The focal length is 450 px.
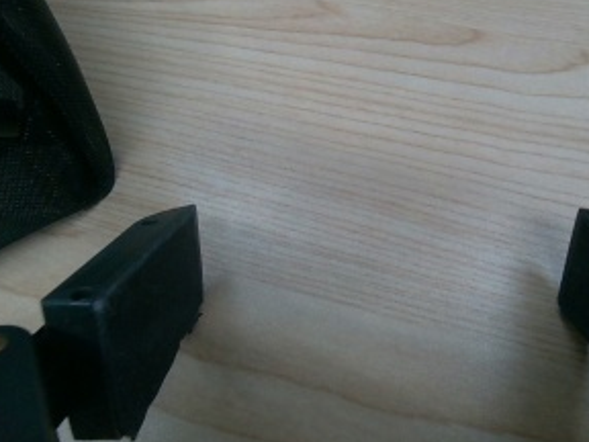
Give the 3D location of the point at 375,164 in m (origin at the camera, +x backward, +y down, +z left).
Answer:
(-0.116, -0.015, -0.022)

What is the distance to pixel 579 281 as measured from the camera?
3.16 inches

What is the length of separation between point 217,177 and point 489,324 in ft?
0.248

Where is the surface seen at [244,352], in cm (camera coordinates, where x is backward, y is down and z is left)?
(-9.9, 2.9, 1.1)

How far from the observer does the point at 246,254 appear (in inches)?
4.27

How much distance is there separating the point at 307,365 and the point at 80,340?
0.049 metres

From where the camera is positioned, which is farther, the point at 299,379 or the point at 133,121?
the point at 133,121

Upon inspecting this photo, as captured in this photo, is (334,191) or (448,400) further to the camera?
(334,191)

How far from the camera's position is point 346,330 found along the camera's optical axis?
0.325 ft

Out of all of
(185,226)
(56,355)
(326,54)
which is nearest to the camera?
(56,355)

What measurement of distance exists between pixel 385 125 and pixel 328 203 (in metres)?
0.029

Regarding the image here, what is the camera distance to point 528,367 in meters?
0.092

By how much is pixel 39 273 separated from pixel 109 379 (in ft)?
0.189

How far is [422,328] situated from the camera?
0.320ft

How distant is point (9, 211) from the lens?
0.350 ft

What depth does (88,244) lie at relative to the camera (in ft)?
0.367

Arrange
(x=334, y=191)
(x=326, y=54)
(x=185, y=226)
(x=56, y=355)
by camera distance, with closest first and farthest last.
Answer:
(x=56, y=355), (x=185, y=226), (x=334, y=191), (x=326, y=54)

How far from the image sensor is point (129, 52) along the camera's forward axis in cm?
14.1

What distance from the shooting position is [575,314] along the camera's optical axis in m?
0.091

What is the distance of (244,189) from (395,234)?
0.132ft

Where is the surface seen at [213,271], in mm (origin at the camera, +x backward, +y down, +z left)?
(-108, 12, 19)

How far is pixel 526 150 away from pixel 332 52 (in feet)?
0.209

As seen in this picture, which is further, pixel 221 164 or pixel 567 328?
pixel 221 164
